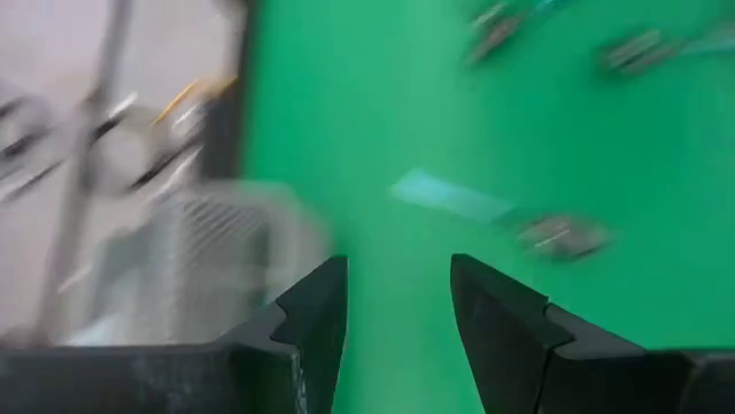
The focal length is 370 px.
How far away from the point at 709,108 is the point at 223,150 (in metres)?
0.514

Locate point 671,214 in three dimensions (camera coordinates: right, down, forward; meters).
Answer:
(0.284, 0.004, 0.348)

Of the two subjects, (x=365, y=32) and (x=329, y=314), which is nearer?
(x=329, y=314)

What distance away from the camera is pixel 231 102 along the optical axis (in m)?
0.449

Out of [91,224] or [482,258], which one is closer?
[482,258]

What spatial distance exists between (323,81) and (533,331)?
432 mm

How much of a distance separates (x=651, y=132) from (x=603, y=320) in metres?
0.194

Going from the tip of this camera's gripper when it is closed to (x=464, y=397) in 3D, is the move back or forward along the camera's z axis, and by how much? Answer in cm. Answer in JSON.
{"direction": "forward", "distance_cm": 23.1}

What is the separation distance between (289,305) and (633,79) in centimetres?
45.5

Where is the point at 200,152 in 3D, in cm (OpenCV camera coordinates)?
(-20.4, -7.0, 44.5)

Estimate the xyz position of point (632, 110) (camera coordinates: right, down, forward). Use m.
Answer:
(0.269, -0.102, 0.378)

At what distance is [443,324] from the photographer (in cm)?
35.9

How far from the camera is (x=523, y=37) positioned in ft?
1.374

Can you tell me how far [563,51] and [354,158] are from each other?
0.849ft

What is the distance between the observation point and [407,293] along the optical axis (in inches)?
14.64

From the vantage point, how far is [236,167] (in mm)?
435

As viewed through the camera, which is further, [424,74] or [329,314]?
[424,74]

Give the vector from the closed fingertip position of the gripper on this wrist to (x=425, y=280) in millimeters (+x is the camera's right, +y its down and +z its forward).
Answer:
(45, 50, 263)

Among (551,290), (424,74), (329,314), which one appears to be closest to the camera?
(329,314)

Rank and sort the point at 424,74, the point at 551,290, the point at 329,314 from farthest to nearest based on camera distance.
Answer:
the point at 424,74, the point at 551,290, the point at 329,314

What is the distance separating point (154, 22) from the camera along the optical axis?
0.510 meters

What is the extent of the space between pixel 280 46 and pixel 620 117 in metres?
0.399

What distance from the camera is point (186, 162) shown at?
44.6 cm

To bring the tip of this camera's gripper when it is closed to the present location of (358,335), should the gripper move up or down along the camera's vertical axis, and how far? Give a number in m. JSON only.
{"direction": "down", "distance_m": 0.105}

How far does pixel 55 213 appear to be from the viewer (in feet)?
1.534

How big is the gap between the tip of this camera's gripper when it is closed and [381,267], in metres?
0.276

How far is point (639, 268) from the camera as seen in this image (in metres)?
0.342
